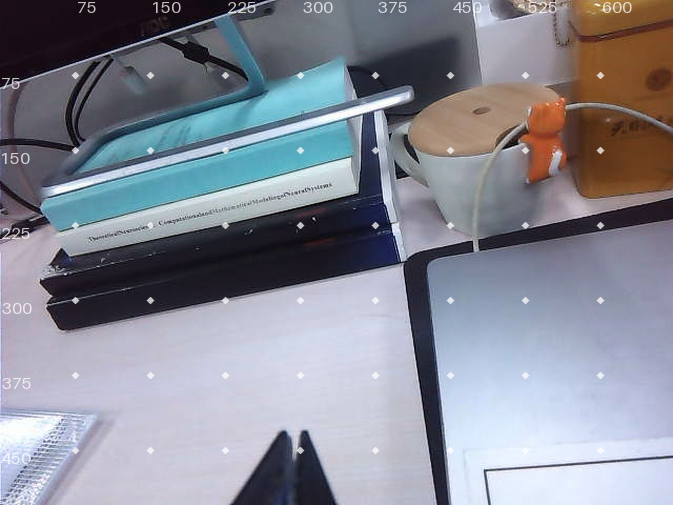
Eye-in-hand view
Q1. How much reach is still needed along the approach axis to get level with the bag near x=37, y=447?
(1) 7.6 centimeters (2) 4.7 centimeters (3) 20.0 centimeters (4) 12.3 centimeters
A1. 4

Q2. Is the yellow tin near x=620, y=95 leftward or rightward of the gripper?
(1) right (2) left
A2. 1

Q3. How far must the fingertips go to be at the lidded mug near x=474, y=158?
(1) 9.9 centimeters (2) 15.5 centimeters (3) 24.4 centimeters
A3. 3

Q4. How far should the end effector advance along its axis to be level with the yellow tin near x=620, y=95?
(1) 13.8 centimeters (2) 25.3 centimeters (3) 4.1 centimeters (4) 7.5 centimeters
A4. 2

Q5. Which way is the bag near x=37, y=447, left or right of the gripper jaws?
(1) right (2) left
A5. 2

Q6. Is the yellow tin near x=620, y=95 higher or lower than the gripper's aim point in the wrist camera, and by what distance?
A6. Up by 0.7 centimeters

